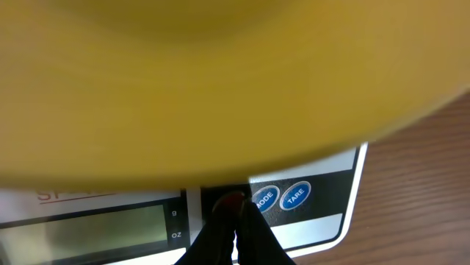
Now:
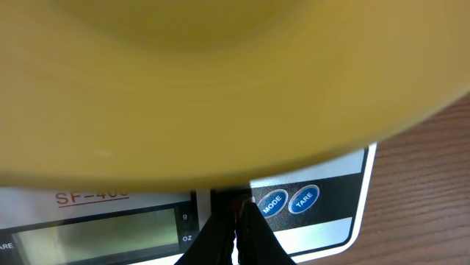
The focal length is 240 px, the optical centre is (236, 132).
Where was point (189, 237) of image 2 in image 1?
[178, 234]
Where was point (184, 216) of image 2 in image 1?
[174, 212]
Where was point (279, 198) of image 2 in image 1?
[270, 194]
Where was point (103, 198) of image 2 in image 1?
[88, 194]
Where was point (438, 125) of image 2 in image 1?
[428, 123]
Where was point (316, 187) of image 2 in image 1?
[308, 183]
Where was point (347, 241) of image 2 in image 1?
[337, 237]
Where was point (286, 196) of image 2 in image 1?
[278, 193]
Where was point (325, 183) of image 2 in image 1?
[317, 180]
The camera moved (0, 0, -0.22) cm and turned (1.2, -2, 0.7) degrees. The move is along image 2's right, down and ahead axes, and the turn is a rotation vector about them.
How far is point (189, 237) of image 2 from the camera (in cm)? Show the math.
Same point in image 1: (178, 234)
Lens distortion: small
With the camera's turn undone = (178, 234) rotated by (-1.2, 2, -0.7) degrees = (188, 240)
Disparity in y = 240 - 237 = 3 px, too small to triangulate
Estimated depth ≈ 9.5 cm
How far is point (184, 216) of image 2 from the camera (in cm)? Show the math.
Same point in image 1: (174, 212)
Lens distortion: small
With the camera's turn undone = (174, 212) rotated by (-1.2, 2, -0.7) degrees = (183, 218)
Disparity in y = 218 - 216 = 2 px, too small to triangulate
Estimated depth ≈ 9.1 cm
